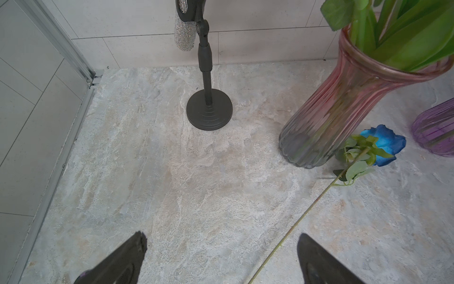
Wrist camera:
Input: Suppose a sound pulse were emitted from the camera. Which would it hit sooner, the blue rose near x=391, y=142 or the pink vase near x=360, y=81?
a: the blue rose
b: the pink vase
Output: b
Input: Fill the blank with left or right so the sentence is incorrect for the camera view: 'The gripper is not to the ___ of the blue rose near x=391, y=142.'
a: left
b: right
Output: a
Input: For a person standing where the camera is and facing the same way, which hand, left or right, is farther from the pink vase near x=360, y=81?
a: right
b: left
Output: b
